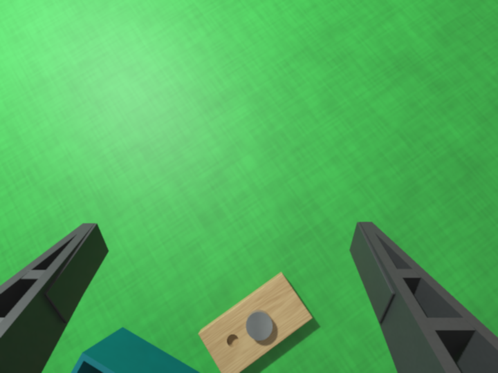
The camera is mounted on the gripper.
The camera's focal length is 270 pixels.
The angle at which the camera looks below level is 78 deg.
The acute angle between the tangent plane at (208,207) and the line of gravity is 90 deg.
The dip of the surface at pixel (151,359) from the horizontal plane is 90 deg.
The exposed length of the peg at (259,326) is 0.8 centimeters.
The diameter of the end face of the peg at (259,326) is 2.4 centimeters.
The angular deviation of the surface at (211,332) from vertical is 90 deg.
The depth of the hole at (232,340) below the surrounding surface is 0.7 centimeters.
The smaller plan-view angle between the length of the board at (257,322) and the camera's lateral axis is 34 deg.
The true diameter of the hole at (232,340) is 1.1 centimeters.
